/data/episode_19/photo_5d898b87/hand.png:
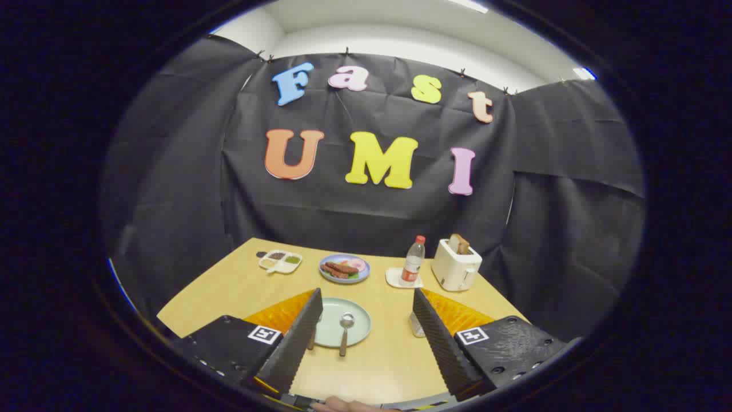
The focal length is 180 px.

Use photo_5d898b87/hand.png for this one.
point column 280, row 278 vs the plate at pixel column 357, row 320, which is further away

Point column 280, row 278

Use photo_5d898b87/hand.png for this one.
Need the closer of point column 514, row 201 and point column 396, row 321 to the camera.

Point column 396, row 321

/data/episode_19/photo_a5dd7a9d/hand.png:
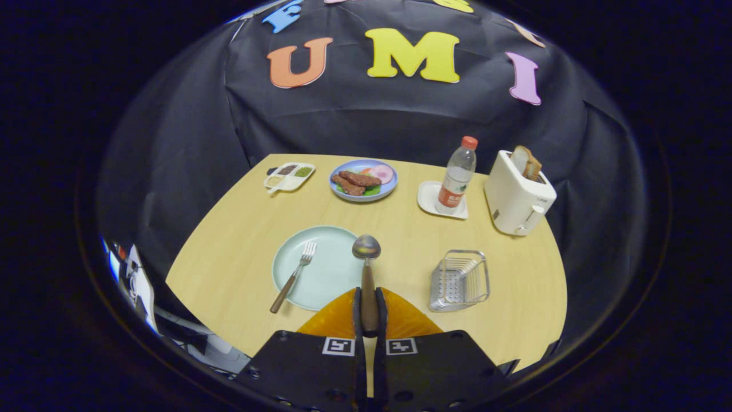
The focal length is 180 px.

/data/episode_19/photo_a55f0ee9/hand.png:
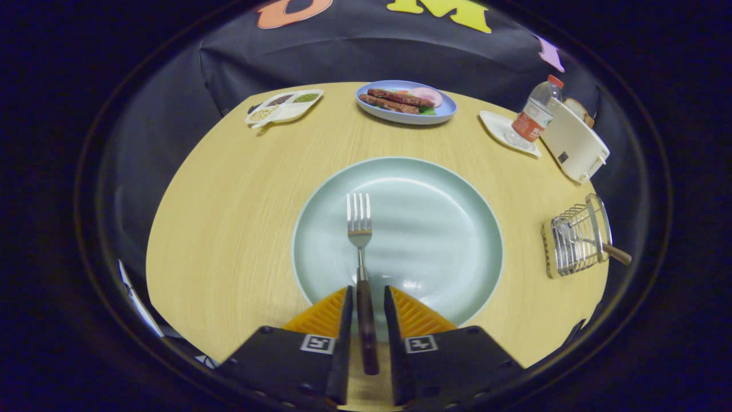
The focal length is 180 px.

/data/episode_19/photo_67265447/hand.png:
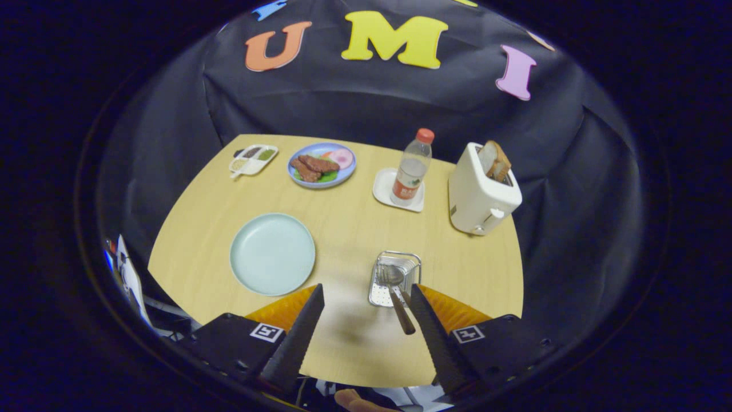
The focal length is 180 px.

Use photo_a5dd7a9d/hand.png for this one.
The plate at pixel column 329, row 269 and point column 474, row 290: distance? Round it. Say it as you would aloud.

Thirty centimetres

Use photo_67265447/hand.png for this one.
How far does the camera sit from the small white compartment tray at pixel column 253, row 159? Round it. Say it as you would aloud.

Fifty-two centimetres

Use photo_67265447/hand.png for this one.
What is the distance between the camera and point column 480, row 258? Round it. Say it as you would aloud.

Thirty-eight centimetres

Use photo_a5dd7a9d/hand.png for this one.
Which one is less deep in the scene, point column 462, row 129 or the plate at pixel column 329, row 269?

The plate at pixel column 329, row 269

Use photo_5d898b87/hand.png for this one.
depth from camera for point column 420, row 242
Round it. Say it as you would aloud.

Fifty-nine centimetres

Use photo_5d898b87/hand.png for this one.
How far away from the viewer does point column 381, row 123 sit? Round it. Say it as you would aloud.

Eighty-eight centimetres

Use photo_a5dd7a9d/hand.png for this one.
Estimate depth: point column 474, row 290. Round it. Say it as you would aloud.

Twenty-nine centimetres

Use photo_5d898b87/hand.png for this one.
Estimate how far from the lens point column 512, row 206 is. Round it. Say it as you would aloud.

Ninety-two centimetres

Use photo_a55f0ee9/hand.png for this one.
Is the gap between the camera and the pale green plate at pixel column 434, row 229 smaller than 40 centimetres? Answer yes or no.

Yes

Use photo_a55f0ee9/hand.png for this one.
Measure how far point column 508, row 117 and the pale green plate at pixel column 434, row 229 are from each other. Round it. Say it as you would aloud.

Forty-nine centimetres

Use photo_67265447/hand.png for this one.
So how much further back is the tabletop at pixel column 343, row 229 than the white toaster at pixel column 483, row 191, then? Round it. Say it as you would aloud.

Eleven centimetres

